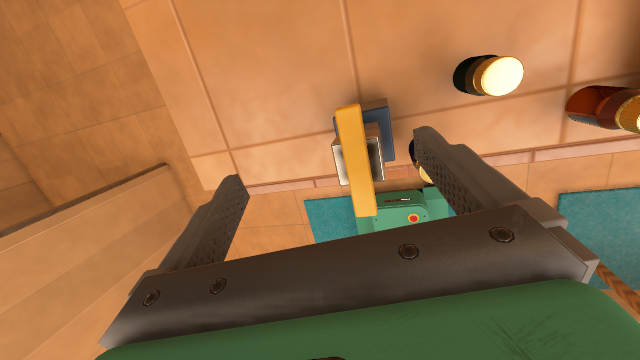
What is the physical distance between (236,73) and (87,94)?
6.236 feet

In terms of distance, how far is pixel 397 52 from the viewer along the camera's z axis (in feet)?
0.837

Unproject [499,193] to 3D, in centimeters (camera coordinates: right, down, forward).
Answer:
(6.0, 0.5, 8.0)

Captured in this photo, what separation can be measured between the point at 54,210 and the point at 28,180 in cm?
156.8

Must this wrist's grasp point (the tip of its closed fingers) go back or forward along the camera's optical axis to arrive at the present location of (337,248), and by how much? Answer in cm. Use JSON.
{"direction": "back", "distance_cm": 8.9}

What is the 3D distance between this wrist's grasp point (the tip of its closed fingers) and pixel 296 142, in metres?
0.180

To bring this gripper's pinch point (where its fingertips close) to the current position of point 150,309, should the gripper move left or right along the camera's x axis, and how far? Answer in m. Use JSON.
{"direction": "left", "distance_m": 0.048}

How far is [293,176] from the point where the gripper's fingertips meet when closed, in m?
0.199

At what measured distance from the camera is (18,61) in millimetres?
1554

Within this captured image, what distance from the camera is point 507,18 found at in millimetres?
224

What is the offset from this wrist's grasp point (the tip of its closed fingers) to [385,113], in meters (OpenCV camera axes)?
(0.055, -0.050, 0.060)

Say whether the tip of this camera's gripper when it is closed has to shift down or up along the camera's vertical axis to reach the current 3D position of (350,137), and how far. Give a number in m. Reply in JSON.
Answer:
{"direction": "up", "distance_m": 0.018}

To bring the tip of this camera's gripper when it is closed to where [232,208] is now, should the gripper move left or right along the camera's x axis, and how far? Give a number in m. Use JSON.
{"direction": "left", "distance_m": 0.053}

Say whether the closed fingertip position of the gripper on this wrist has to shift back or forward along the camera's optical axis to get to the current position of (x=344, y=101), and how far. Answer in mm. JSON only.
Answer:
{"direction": "forward", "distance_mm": 136}

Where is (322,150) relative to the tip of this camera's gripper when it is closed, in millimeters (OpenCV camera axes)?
(0, -30, 168)

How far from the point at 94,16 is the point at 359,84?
182.4 cm

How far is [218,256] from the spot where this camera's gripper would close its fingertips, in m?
0.079

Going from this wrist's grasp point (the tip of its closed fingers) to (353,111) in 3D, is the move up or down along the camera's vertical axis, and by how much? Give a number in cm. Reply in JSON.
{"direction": "up", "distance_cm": 3.3}

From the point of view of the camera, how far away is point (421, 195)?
1168 millimetres

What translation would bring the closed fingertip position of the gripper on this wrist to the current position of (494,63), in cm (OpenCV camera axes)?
(12.8, -7.9, 2.8)
